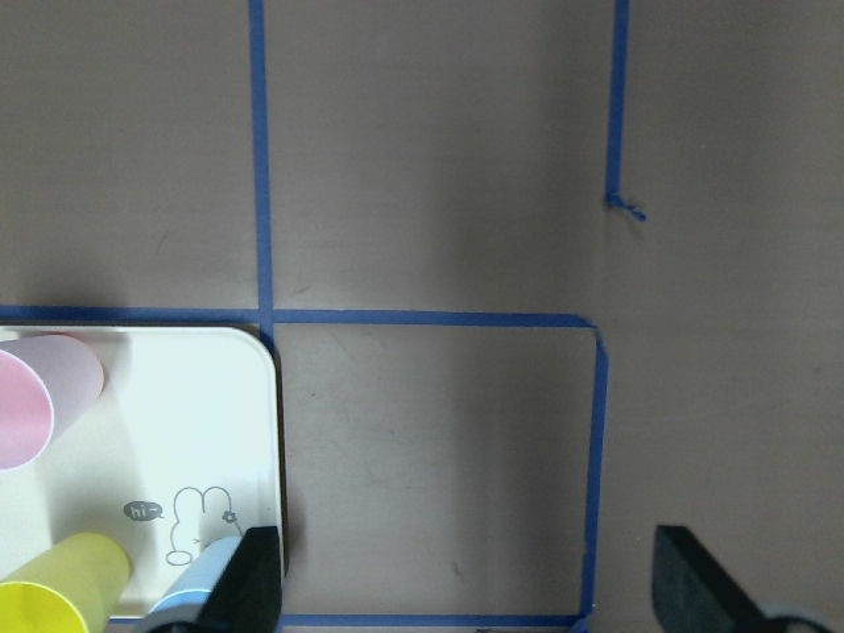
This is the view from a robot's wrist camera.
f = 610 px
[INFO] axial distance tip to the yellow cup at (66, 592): 7.7 inches.
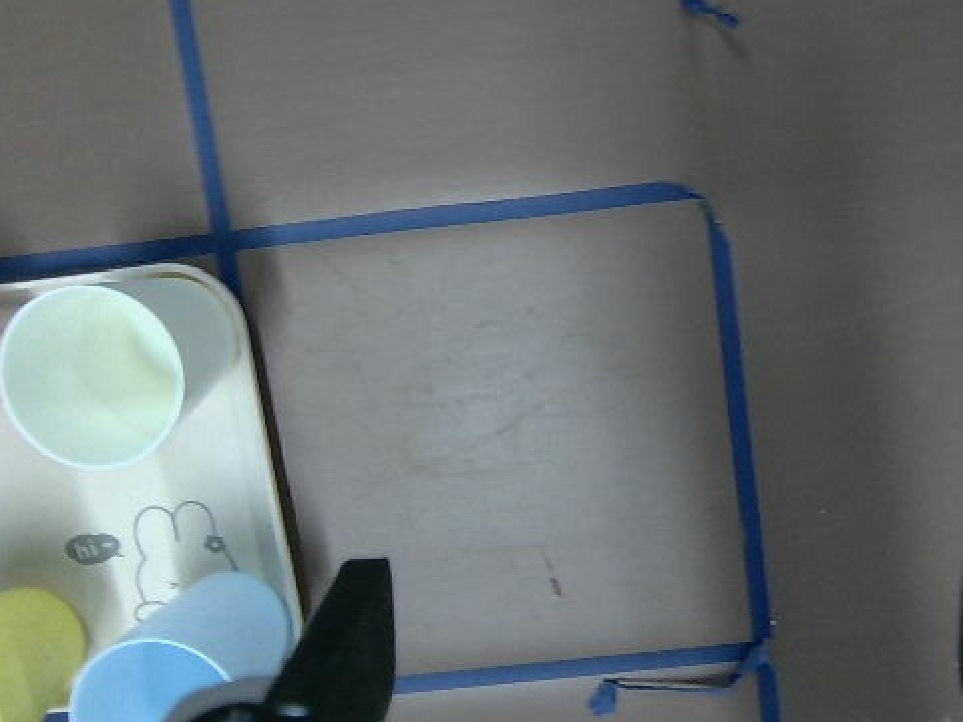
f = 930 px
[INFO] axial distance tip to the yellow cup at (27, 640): 10.0 inches.
